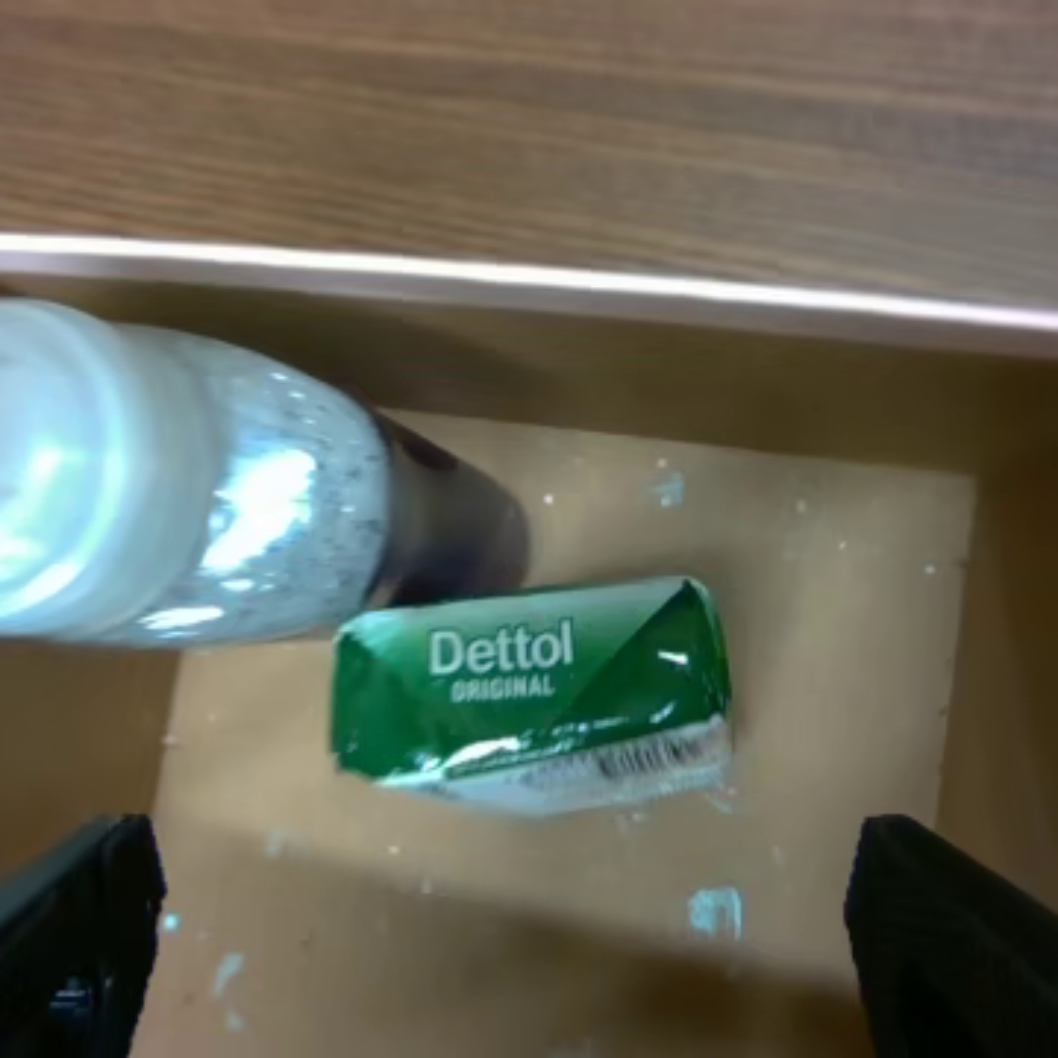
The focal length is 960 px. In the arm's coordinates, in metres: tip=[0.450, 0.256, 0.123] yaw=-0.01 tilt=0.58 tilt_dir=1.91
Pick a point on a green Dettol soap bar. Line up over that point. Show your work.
Green Dettol soap bar: at (533, 703)
Spot straight below the gripper: (559, 797)
Gap right in the picture: about -0.003 m
Gap up in the picture: about 0.014 m
Picture right, in the arm's axes = (cos(yaw), sin(yaw)) = (cos(-0.01), sin(-0.01)) = (1.000, -0.010)
Picture up, in the arm's axes = (-sin(yaw), cos(yaw)) = (0.010, 1.000)
Move = gap right * picture right + gap up * picture up = -0.003 * (1.000, -0.010) + 0.014 * (0.010, 1.000) = (-0.003, 0.014) m
Goal = tip + move = (0.450, 0.256) + (-0.003, 0.014) = (0.447, 0.270) m
Length of the move = sqrt((-0.003)^2 + 0.014^2) = 0.014 m
Lined up before the move (within 0.02 m)? 0.014 < 0.02, so yes
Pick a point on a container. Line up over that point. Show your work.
Container: at (930, 659)
Spot straight below the gripper: (559, 797)
Gap right in the picture: about 0.069 m
Gap up in the picture: about 0.019 m
Picture right, in the arm's axes = (cos(yaw), sin(yaw)) = (cos(-0.01), sin(-0.01)) = (1.000, -0.010)
Picture up, in the arm's axes = (-sin(yaw), cos(yaw)) = (0.010, 1.000)
Move = gap right * picture right + gap up * picture up = 0.069 * (1.000, -0.010) + 0.019 * (0.010, 1.000) = (0.069, 0.018) m
Goal = tip + move = (0.450, 0.256) + (0.069, 0.018) = (0.519, 0.274) m
Length of the move = sqrt(0.069^2 + 0.018^2) = 0.071 m
Lined up before the move (within 0.02 m)? 0.071 >= 0.02, so no
